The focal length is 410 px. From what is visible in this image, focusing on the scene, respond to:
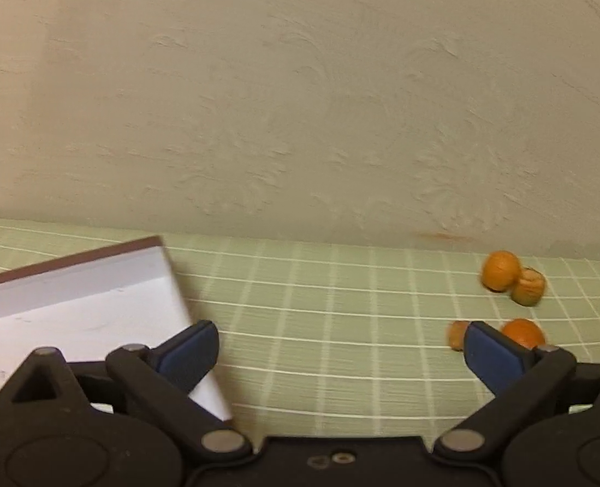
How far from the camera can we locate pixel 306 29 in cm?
34.0

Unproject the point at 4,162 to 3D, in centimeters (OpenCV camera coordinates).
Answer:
(-41.5, -10.6, 44.7)

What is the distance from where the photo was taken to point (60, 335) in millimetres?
297

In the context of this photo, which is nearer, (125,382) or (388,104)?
(125,382)

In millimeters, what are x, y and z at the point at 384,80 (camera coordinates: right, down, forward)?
(77, -153, 355)

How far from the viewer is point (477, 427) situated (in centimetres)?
6.2

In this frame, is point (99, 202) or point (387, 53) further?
point (99, 202)

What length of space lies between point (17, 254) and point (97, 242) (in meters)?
0.111

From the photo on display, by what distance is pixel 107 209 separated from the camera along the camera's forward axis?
0.463 m

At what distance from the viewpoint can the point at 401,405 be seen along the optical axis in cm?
25.2

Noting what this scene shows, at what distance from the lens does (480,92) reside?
1.135 ft

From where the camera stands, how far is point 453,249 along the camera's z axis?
43.5 cm

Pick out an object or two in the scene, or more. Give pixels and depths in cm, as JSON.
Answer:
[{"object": "green checked cloth", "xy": [332, 295], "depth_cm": 35.6}]

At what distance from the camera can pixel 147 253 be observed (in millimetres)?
352

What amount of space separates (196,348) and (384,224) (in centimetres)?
33.3

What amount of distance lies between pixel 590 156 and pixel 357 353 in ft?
1.087

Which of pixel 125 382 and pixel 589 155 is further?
pixel 589 155

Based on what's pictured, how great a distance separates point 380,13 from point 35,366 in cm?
36.6
